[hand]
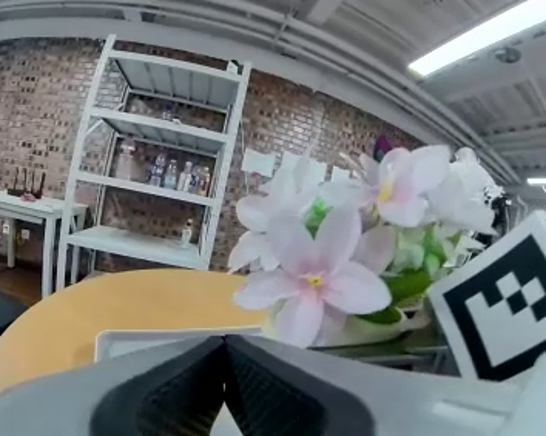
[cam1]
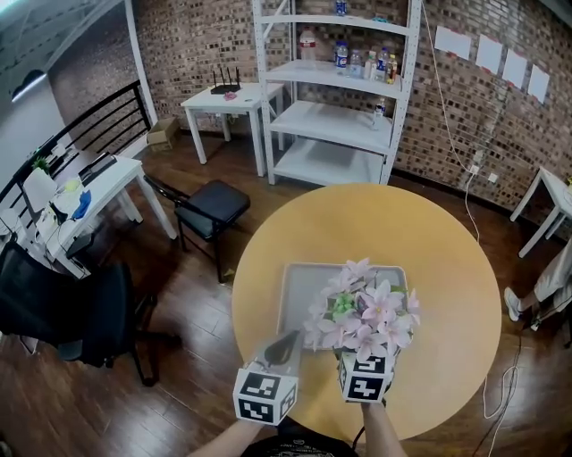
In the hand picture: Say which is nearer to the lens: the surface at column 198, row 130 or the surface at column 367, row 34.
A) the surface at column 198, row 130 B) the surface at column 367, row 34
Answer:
A
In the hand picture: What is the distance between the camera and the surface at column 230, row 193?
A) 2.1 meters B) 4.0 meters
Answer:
A
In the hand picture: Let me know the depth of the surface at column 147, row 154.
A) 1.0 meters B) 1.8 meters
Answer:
B
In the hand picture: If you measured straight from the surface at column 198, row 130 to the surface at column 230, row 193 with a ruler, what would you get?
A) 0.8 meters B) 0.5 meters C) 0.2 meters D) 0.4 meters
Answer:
A
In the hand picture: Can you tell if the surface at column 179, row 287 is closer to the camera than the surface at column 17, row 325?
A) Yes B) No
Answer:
B
